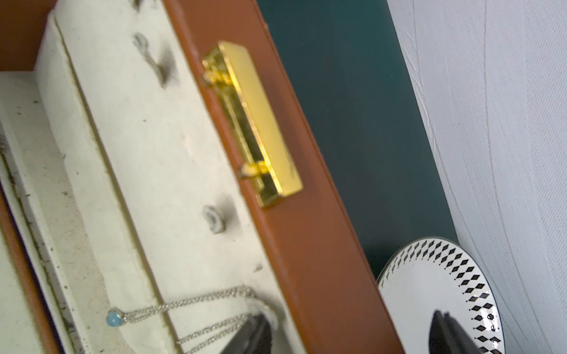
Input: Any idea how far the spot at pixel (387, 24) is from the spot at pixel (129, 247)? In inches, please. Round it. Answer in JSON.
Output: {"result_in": 19}
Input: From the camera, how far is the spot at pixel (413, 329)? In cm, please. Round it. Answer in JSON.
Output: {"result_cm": 34}
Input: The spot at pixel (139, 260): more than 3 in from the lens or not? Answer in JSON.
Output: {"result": true}
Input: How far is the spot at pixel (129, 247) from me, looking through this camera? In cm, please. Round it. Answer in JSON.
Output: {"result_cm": 16}
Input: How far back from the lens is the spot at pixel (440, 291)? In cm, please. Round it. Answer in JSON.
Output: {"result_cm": 36}
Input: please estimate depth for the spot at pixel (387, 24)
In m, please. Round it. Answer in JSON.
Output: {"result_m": 0.47}
